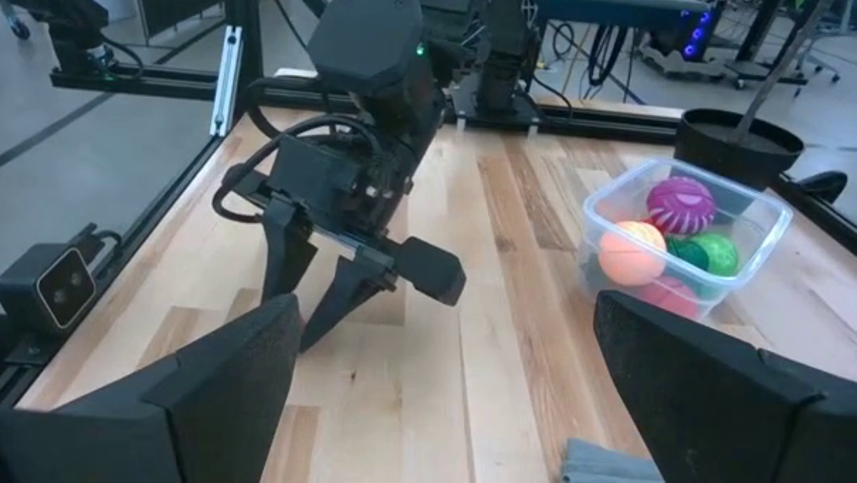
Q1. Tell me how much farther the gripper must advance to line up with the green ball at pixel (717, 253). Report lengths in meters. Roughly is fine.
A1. 0.27 meters

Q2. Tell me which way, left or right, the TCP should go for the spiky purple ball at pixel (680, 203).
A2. right

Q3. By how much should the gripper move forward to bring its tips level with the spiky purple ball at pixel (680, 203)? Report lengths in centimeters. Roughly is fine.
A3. 30 centimeters

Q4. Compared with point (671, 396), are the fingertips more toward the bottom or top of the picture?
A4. top

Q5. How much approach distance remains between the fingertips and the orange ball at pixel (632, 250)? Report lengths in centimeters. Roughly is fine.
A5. 21 centimeters

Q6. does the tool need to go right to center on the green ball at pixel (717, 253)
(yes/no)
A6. yes

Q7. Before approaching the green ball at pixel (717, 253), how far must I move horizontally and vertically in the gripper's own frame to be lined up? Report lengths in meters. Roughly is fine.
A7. 0.26 meters to the right / 0.10 meters down

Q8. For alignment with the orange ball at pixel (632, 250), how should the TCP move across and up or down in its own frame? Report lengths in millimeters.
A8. 154 millimeters to the right / 76 millimeters down

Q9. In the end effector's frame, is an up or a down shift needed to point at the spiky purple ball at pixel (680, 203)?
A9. down

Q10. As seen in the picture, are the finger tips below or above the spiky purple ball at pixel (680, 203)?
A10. below

